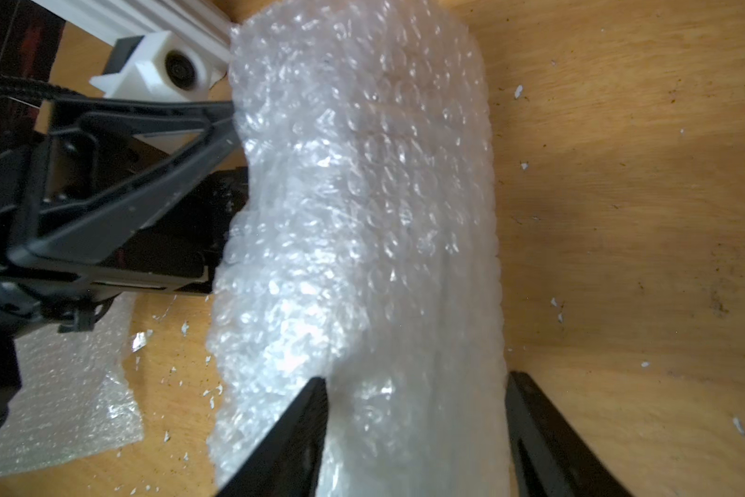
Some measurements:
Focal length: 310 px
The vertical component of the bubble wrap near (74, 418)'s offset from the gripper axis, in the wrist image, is 8.4 in down.
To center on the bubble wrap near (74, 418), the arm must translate left.
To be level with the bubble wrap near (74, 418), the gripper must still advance 4.9 in.
